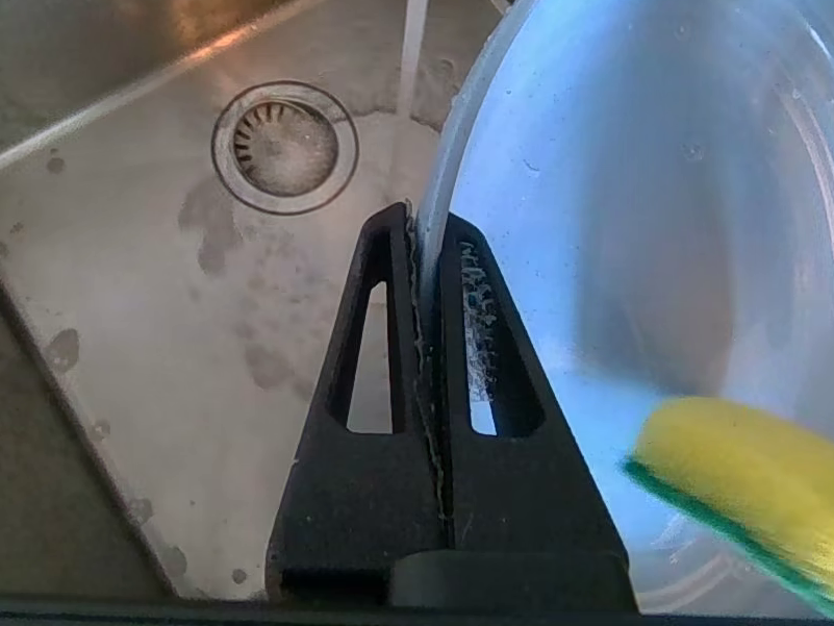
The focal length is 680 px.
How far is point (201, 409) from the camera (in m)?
0.48
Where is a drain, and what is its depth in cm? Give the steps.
Position in the image: (283, 138)
Edge pixels: (212, 147), (357, 147)
Apparent size = 357 - 212 = 145 px
Actual size ≈ 11.6 cm
Depth = focal length · actual size / apparent size = 680 · 11.6 / 145 = 54.4 cm
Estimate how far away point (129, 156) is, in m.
0.53
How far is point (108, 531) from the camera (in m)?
0.41
